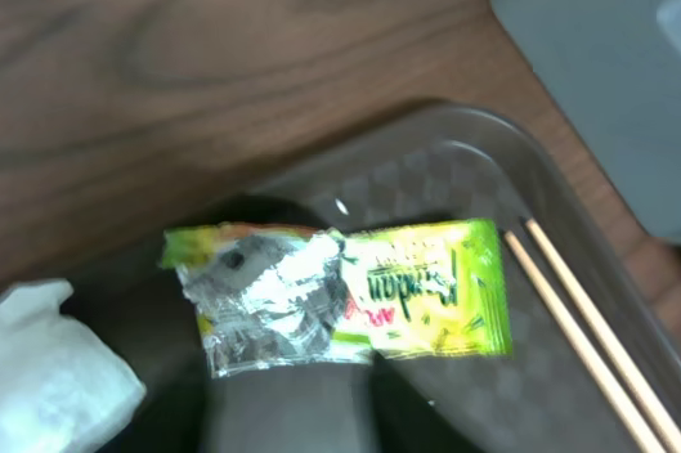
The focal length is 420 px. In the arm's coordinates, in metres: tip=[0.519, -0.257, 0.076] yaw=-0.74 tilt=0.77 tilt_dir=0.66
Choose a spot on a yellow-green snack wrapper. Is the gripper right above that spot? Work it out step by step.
Yellow-green snack wrapper: pixel (424, 268)
Going straight down, the gripper lands at: (259, 362)
Offset right in the picture: about 0.069 m
Offset up in the picture: about 0.037 m
Picture right, in the arm's axes = (cos(yaw), sin(yaw)) = (cos(-0.74), sin(-0.74)) = (0.738, -0.674)
Picture up, in the arm's axes = (-sin(yaw), cos(yaw)) = (0.674, 0.738)
Move = offset right * picture right + offset up * picture up = 0.069 * (0.738, -0.674) + 0.037 * (0.674, 0.738) = (0.076, -0.019) m
Target = tip + move = (0.519, -0.257) + (0.076, -0.019) = (0.595, -0.276) m
Distance to move = sqrt(0.076^2 + (-0.019)^2) = 0.078 m
Lined up (within 0.02 m)? 0.078 >= 0.02, so no
